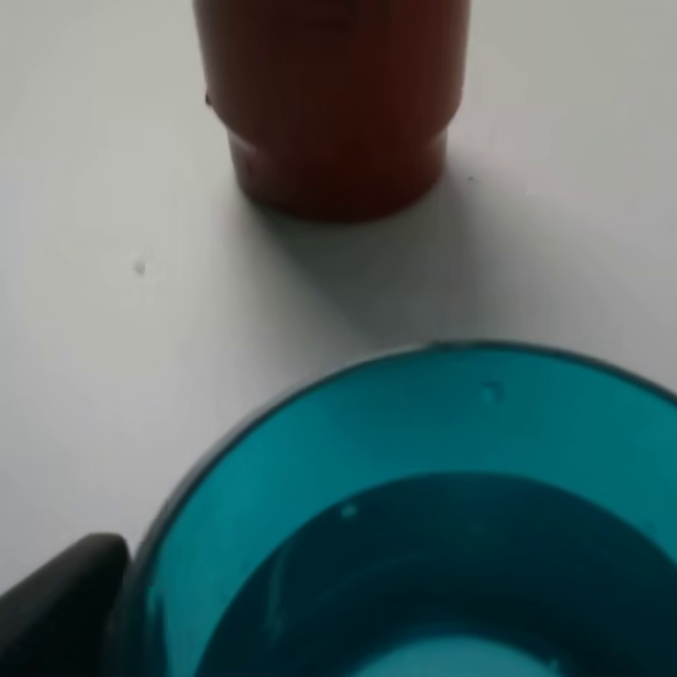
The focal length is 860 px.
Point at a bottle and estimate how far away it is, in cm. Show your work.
Location: (336, 95)
Opposite edges: (215, 110), (456, 110)
Size in pixels = 456 - 215 = 241 px
True size ~ 6.9 cm
Depth = focal length * true size / size in pixels = 860 * 6.9 / 241 = 24.6 cm
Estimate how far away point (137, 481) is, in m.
0.199
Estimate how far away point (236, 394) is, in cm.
21.7
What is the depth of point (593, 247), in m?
0.259
